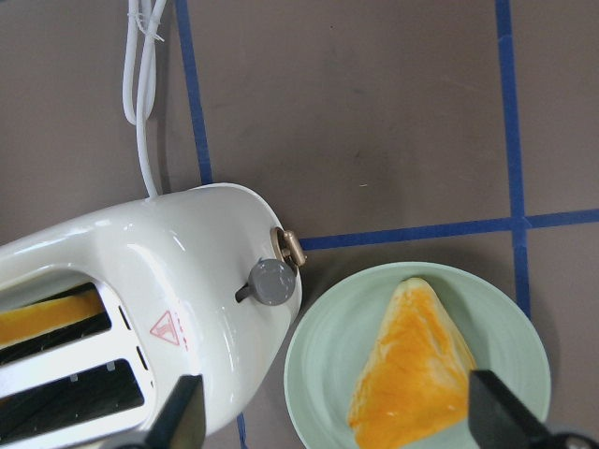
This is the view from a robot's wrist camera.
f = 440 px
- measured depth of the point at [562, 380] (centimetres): 33.8
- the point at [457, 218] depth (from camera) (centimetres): 33.3
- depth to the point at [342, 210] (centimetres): 34.5
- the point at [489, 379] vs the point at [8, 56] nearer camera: point at [489, 379]
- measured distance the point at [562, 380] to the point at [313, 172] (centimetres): 25.4
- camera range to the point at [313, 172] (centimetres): 34.4
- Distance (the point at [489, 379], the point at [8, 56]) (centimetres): 43.0
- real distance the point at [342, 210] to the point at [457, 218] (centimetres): 8.8
